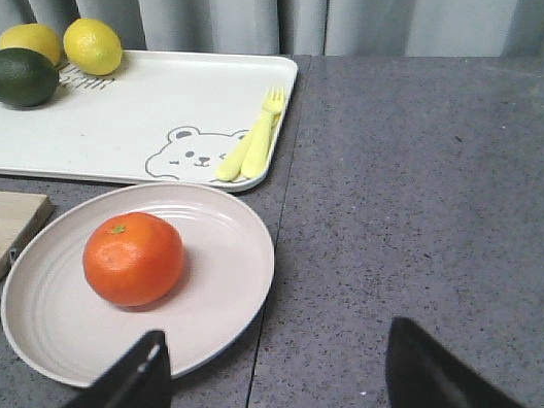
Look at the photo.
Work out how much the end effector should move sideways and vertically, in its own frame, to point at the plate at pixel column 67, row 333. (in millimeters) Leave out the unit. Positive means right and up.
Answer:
(-149, -129)
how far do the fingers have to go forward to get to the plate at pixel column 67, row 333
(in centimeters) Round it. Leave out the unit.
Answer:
21
